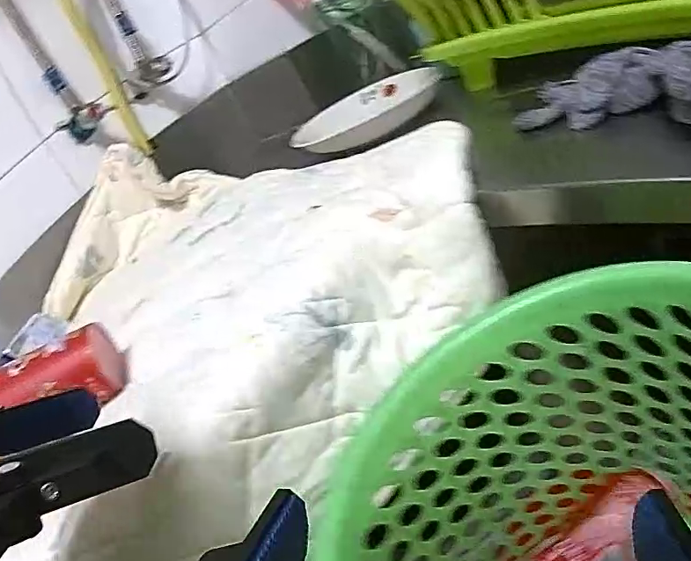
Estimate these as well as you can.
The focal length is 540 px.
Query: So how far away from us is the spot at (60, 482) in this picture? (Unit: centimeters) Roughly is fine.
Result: approx. 14 cm
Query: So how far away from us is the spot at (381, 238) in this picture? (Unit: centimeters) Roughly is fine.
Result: approx. 37 cm
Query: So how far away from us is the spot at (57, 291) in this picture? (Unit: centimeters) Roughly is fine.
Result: approx. 64 cm
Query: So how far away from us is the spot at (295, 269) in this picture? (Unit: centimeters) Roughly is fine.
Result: approx. 37 cm
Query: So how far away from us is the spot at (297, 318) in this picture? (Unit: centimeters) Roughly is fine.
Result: approx. 33 cm
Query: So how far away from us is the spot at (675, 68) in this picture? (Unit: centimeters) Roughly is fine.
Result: approx. 28 cm
